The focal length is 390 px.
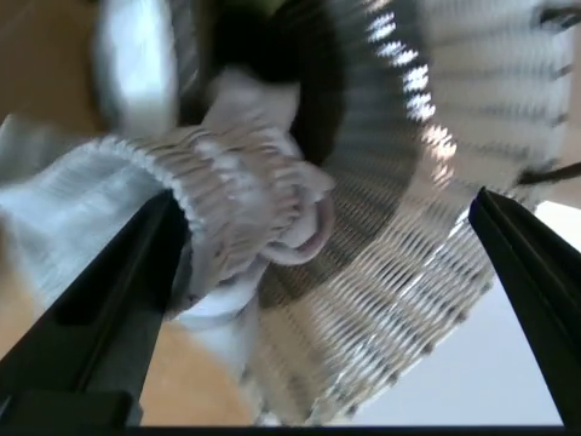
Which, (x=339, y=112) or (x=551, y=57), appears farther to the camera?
(x=339, y=112)

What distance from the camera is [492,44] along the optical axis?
1.185 ft

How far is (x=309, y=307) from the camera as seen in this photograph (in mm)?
455

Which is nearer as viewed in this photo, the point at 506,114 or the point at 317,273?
the point at 506,114

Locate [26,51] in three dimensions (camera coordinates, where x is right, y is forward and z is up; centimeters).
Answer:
(-31.6, 47.1, 19.9)

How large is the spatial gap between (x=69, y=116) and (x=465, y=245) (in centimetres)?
50.4

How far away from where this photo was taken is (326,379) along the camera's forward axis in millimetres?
379

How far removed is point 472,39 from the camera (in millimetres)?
374

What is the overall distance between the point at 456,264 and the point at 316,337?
164mm

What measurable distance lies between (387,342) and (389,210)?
160 mm

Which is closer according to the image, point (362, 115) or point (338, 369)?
point (338, 369)

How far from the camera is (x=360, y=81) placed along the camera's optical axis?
0.499 meters

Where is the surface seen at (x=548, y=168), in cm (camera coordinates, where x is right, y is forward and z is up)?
(22.4, 33.2, 4.2)

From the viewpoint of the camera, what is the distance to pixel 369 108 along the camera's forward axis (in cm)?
50.2

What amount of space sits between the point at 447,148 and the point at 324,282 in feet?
0.679

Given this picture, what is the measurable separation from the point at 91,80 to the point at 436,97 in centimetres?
42.6

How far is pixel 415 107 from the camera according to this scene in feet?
1.474

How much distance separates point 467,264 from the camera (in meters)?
0.375

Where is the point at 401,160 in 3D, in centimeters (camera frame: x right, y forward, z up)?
(13.4, 47.3, 7.0)

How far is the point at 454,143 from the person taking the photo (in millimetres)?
413

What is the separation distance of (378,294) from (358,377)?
9.3cm
